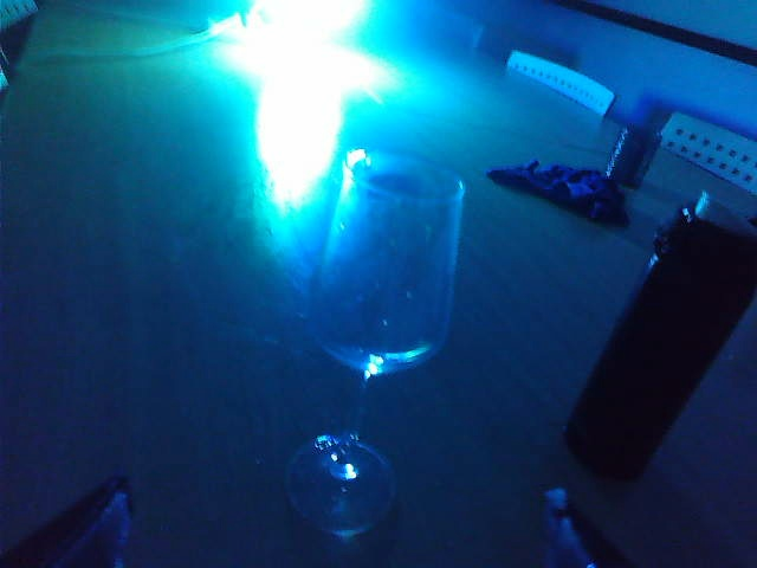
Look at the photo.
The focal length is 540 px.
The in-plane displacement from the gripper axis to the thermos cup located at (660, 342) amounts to 183 mm right and 122 mm down.
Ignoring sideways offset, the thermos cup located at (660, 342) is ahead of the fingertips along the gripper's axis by 225 mm.
